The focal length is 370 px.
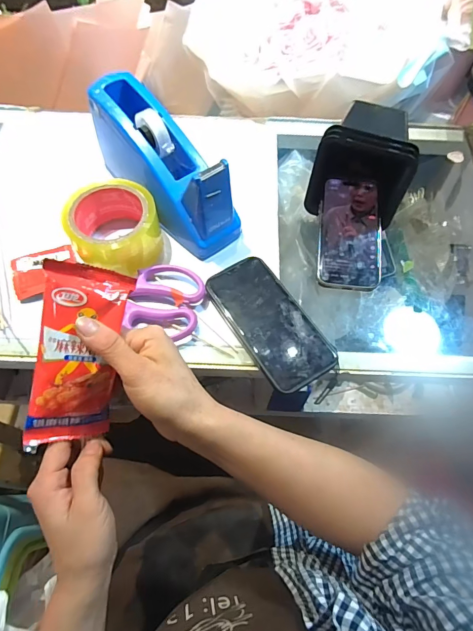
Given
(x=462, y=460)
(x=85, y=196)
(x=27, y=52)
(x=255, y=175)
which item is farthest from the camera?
(x=462, y=460)

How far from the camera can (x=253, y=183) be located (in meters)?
0.52

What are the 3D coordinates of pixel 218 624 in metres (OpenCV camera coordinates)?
(-0.013, 0.232, 0.259)

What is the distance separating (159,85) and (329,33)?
1.714 ft

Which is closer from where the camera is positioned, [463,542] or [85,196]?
[463,542]

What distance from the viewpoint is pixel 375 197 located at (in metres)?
0.46

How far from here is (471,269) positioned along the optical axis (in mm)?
510

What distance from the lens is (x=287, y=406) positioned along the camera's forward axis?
52.0 cm

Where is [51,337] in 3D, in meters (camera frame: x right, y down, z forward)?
(-0.132, 0.016, 0.262)

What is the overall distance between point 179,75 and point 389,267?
86.9 centimetres

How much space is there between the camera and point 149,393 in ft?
0.84

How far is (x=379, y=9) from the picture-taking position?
77.8cm

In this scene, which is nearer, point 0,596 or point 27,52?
point 0,596

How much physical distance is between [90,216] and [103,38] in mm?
531

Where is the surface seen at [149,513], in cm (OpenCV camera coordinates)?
(-11.6, 26.4, 47.0)

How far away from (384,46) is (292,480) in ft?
2.54

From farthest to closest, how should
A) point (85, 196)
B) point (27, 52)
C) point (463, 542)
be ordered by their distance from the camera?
point (27, 52) → point (85, 196) → point (463, 542)

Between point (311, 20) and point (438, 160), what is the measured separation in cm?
39.1

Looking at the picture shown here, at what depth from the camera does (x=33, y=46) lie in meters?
0.69

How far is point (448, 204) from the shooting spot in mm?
601

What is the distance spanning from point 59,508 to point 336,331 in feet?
1.16

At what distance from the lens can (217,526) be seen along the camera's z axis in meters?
0.48
